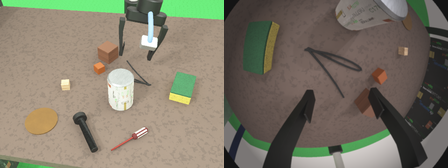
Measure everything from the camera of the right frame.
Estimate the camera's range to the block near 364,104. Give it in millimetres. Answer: 184 mm
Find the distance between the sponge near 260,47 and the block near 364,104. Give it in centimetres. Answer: 24.7 cm
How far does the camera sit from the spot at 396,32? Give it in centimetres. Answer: 15.5 cm
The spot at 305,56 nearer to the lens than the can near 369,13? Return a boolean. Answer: false
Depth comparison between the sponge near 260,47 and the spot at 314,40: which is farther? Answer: the spot at 314,40
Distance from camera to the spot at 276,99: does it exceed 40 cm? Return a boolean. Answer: false
